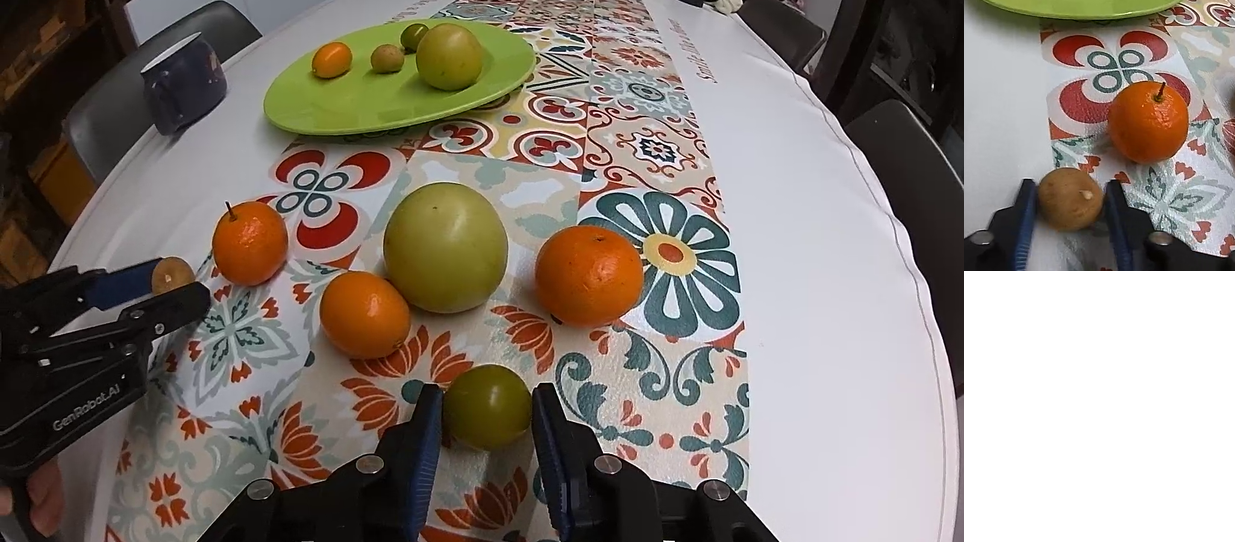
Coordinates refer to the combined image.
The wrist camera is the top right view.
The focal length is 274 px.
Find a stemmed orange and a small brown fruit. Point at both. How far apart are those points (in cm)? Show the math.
Stemmed orange: pixel (1148, 122), depth ≈ 11.4 cm
Small brown fruit: pixel (1070, 205), depth ≈ 10.1 cm
Gap across the image ≈ 4.6 cm
Depth gap = 11.4 - 10.1 = 1.3 cm
Total distance = sqrt(gap across the image^2 + depth gap^2) = sqrt(4.6^2 + 1.3^2) = 4.8 cm
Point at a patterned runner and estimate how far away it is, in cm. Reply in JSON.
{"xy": [1163, 194], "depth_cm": 12.7}
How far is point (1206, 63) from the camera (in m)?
0.179
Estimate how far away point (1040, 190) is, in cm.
10.9
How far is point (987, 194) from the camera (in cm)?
12.7
